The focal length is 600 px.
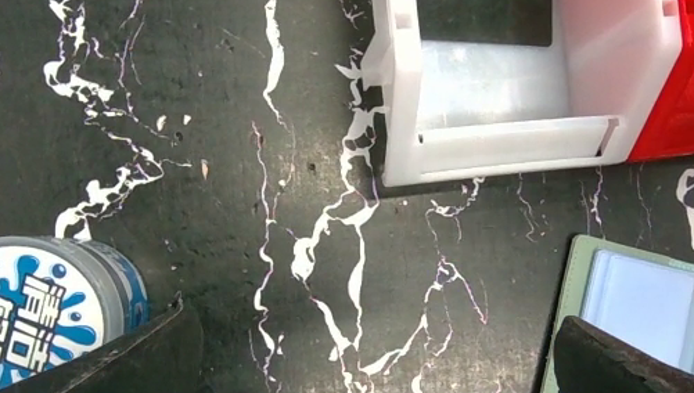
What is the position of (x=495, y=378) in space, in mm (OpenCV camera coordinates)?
(77, 94, 300)

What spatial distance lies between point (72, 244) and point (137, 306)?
40mm

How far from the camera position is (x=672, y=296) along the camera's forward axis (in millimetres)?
308

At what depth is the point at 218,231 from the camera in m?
0.289

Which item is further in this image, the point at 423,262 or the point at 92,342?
the point at 423,262

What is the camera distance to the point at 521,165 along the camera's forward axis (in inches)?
10.95

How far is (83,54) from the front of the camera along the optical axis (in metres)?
0.289

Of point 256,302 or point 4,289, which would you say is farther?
point 256,302

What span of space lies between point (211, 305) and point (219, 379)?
3.6 centimetres

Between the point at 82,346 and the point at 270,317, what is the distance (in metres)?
0.096

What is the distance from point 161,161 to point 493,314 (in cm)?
18.1

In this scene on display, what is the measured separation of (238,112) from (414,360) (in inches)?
5.88

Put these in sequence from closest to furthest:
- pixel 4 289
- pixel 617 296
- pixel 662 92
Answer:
1. pixel 4 289
2. pixel 662 92
3. pixel 617 296

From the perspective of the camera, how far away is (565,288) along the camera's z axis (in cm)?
30.5

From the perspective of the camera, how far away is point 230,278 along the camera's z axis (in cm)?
28.8

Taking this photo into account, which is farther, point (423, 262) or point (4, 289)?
point (423, 262)

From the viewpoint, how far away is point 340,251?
0.296m

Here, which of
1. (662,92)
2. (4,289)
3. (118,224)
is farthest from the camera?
(118,224)

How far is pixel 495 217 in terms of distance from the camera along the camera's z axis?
12.09 inches

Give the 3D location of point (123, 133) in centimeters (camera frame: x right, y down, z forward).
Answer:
(-10.3, -2.9, 28.8)

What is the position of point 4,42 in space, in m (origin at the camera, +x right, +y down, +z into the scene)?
(-0.154, -0.069, 0.285)

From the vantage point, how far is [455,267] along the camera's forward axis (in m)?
0.302

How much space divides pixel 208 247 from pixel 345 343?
8.1 centimetres
